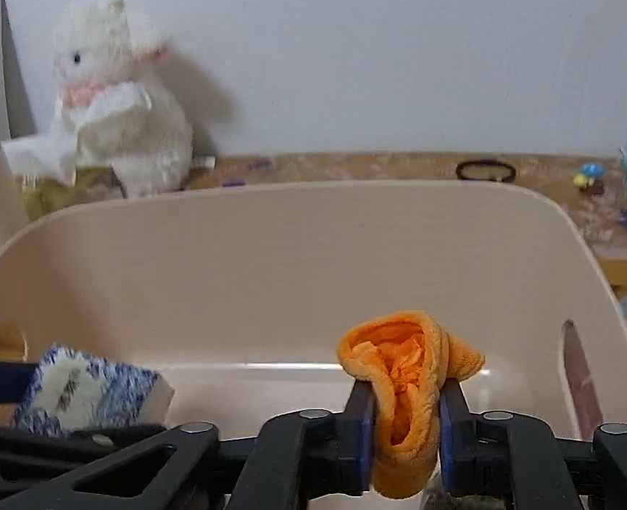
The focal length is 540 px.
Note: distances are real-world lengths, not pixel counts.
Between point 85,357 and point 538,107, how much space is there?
48.1 cm

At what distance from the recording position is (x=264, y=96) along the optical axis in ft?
1.91

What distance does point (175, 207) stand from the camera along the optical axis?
11.16 inches

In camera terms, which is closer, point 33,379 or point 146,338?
point 33,379

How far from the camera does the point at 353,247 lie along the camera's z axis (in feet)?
0.91

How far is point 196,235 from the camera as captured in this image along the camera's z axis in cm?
29.0

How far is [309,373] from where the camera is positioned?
31.3cm

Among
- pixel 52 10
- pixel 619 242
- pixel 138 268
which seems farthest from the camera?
pixel 52 10

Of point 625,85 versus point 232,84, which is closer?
point 625,85

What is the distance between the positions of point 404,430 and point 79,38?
0.51 meters

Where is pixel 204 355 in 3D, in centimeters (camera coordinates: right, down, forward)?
(-7.0, 6.2, 33.1)

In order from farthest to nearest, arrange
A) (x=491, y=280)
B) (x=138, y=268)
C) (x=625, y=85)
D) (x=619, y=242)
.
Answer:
(x=625, y=85)
(x=619, y=242)
(x=138, y=268)
(x=491, y=280)

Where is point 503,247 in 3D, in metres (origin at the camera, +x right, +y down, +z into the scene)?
(0.092, -0.004, 0.250)

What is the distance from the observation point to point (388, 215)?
0.26 m

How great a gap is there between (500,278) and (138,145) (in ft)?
1.31

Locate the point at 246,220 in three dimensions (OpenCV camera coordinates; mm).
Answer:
(-35, -18, 280)

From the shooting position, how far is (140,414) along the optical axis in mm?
197

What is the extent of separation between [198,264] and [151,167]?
0.893 ft

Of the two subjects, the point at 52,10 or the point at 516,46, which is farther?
the point at 52,10

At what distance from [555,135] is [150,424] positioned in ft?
1.61

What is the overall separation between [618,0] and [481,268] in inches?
14.34

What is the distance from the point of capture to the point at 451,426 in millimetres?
101

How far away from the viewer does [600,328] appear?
0.557 ft
